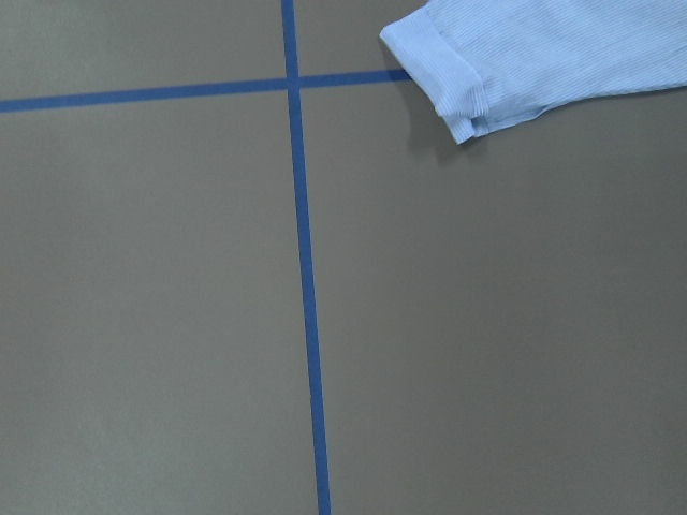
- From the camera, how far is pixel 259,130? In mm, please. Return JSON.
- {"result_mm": 406}
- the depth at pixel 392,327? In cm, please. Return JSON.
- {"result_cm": 40.5}
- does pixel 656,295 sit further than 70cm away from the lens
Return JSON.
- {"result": false}
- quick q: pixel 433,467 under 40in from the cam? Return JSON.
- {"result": true}
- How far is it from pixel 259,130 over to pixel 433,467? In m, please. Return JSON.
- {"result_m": 0.308}
